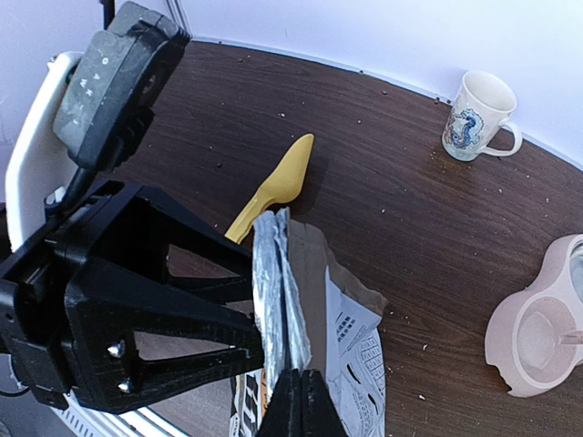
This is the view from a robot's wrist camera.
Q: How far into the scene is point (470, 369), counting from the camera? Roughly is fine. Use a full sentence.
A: The estimated depth of point (470, 369) from the camera is 342mm.
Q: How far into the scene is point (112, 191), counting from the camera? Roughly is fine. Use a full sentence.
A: The estimated depth of point (112, 191) from the camera is 140mm.
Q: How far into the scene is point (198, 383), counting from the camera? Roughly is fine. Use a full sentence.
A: The estimated depth of point (198, 383) from the camera is 105mm.
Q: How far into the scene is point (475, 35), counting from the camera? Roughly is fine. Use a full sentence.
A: The estimated depth of point (475, 35) from the camera is 420mm.
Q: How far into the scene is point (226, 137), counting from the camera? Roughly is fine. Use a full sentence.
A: The estimated depth of point (226, 137) from the camera is 530mm.
